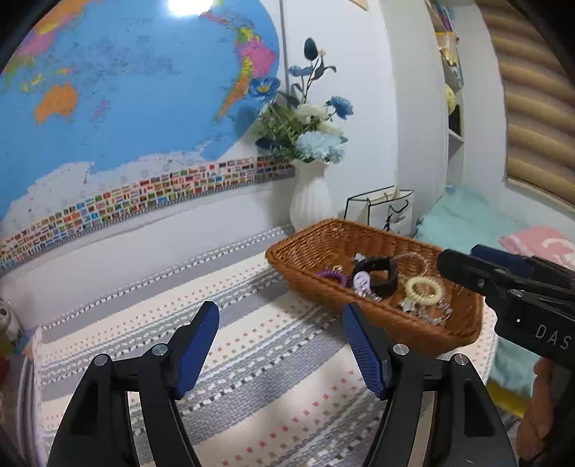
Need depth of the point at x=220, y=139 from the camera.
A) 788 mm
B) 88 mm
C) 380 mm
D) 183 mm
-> C
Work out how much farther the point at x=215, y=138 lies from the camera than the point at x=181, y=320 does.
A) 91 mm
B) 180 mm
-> A
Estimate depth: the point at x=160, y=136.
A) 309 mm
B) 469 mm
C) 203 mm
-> A
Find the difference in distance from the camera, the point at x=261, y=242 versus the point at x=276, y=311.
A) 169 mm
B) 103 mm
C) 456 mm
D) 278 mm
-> A
